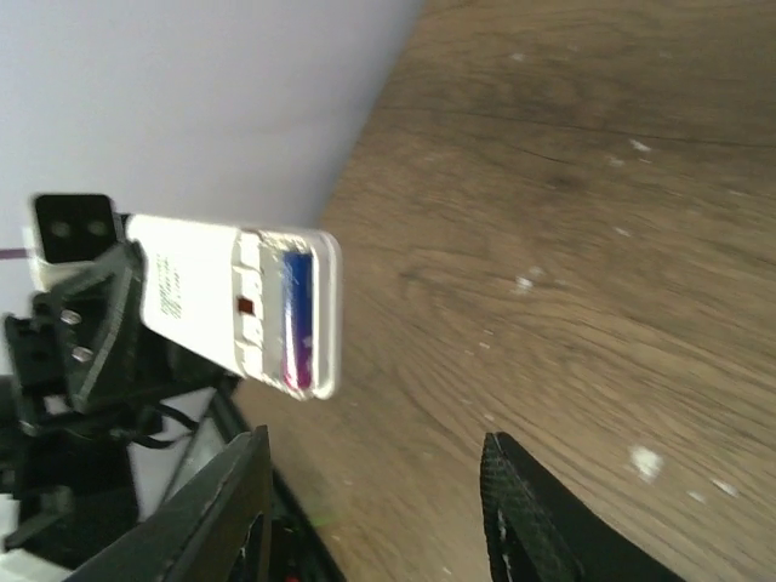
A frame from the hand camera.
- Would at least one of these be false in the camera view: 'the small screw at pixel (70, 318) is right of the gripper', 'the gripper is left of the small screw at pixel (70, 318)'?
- yes
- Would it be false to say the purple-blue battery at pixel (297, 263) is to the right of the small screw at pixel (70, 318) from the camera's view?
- no
